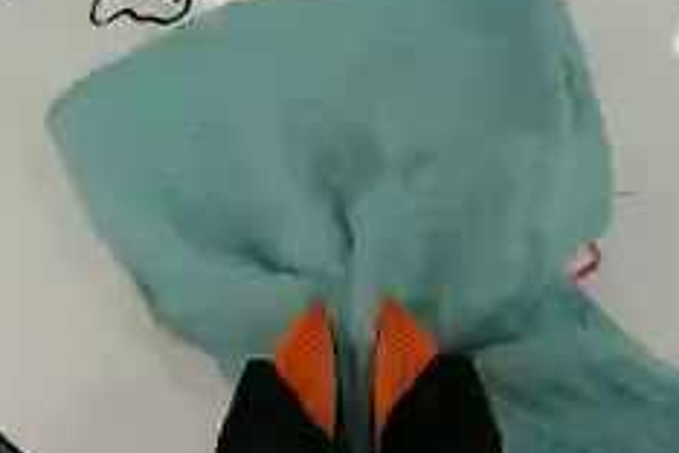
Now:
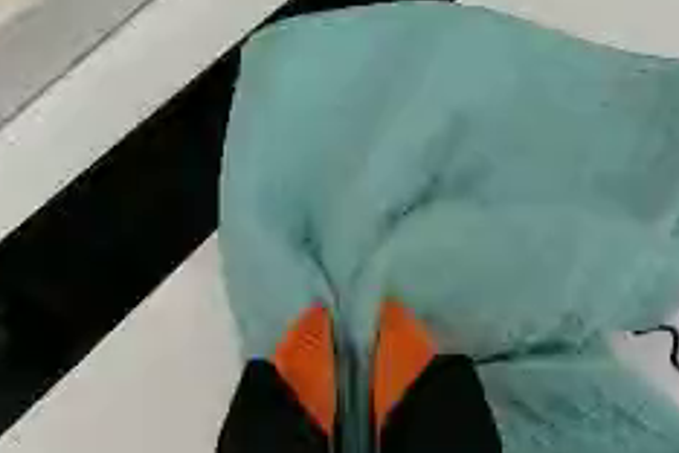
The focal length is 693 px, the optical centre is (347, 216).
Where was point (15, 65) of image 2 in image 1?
out of view
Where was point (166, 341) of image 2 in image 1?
out of view
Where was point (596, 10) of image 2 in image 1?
out of view
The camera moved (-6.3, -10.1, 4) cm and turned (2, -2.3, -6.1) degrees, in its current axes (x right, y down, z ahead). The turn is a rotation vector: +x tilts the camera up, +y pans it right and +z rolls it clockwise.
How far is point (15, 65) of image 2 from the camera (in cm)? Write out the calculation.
Same point in image 1: out of view, so can't triangulate
Estimated depth ≈ 29.4 cm
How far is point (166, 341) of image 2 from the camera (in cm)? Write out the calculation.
Same point in image 1: out of view, so can't triangulate
Estimated depth ≈ 22.4 cm
